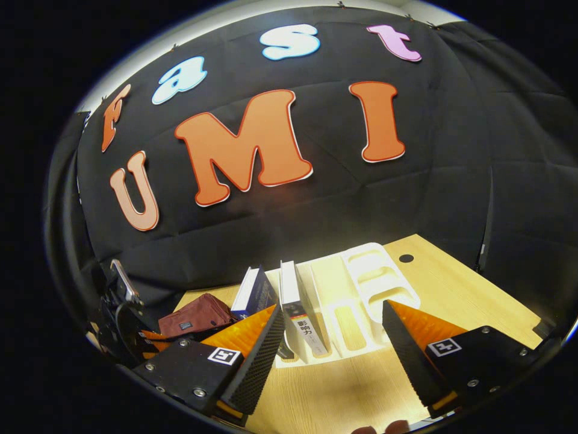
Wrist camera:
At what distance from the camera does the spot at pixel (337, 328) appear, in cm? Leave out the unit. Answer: 40.1
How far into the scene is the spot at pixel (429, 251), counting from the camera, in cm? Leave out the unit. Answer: 53.1
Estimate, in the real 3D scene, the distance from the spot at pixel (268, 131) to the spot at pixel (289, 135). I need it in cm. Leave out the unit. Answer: 5.6
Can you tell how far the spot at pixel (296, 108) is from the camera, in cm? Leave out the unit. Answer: 43.8
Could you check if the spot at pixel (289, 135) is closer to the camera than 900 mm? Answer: yes
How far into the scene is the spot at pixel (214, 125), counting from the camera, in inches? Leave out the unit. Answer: 17.4
